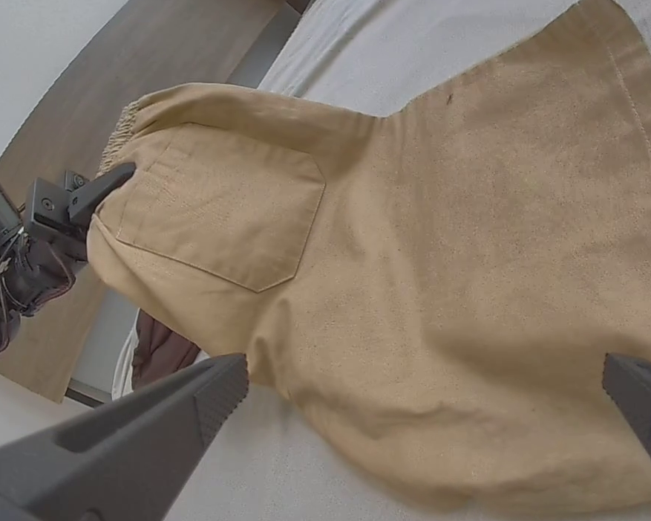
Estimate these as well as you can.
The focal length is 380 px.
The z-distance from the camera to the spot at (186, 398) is 8.2 cm.
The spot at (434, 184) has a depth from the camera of 23.3 cm.
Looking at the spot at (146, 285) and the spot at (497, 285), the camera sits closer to the spot at (497, 285).
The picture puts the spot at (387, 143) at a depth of 28.6 cm.
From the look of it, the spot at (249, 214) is 29.3 cm from the camera.
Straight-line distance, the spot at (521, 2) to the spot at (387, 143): 16.5 cm.
